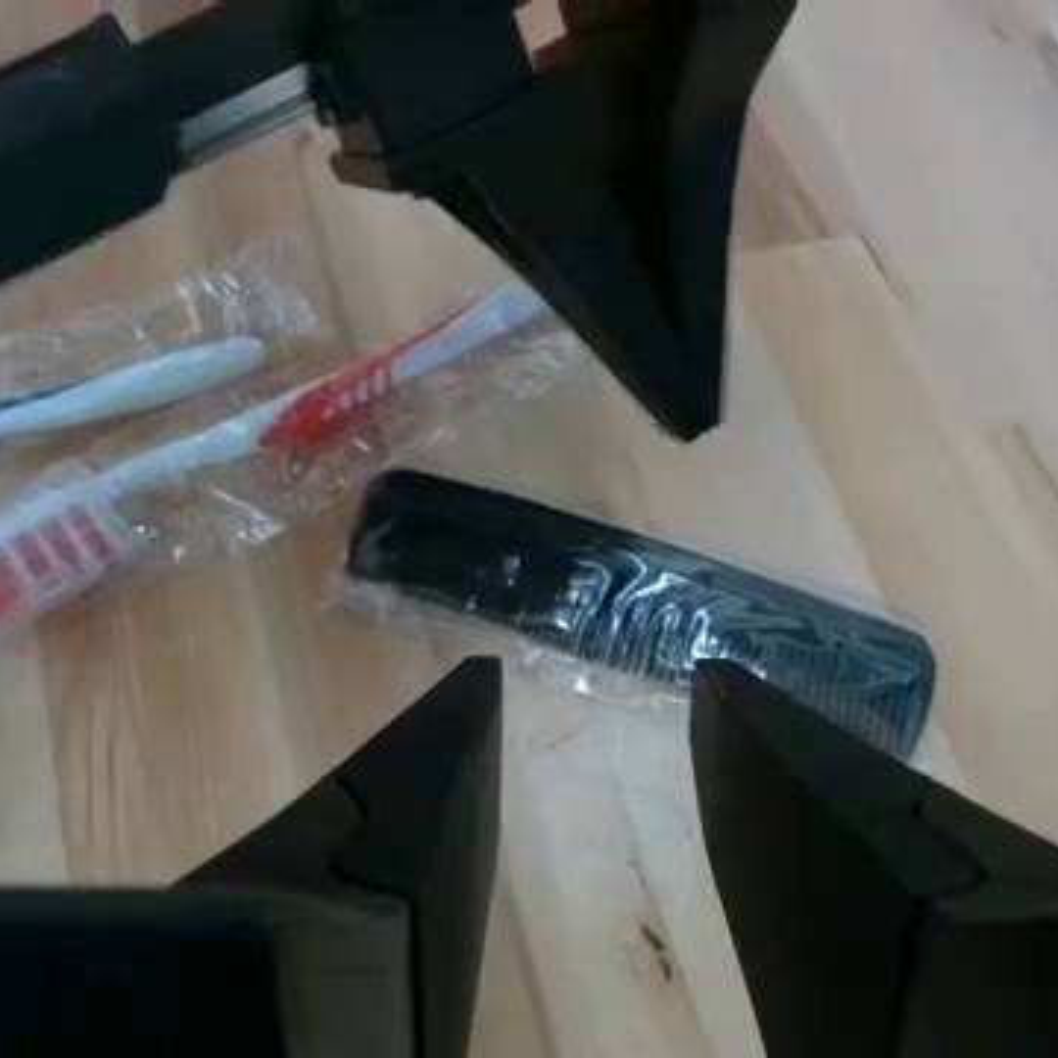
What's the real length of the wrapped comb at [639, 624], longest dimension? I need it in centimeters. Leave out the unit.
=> 13.0
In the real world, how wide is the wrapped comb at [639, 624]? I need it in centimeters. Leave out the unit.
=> 3.0
